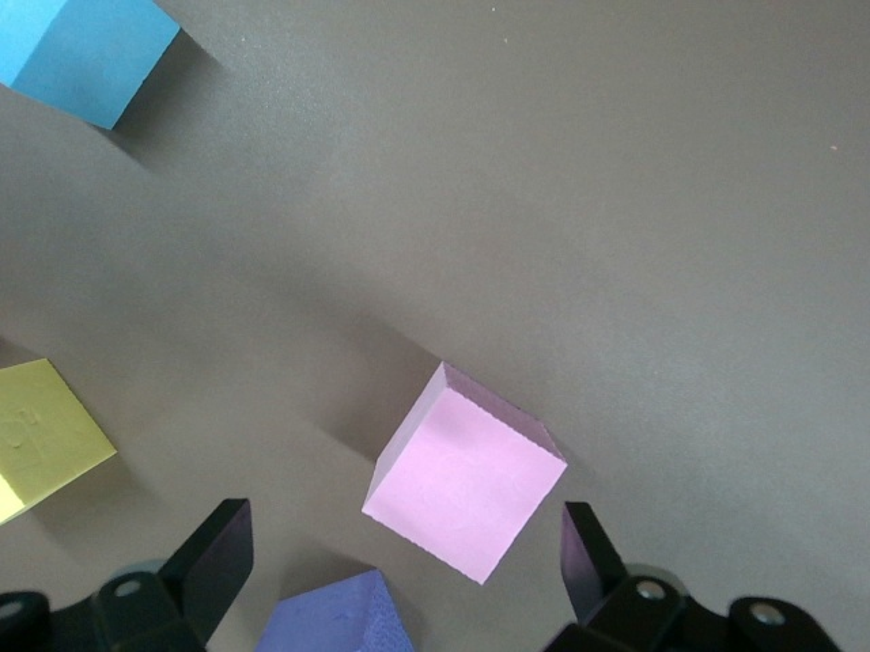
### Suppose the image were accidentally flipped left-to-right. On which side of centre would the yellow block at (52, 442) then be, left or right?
Right.

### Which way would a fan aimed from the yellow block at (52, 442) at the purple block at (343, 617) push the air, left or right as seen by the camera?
Right.

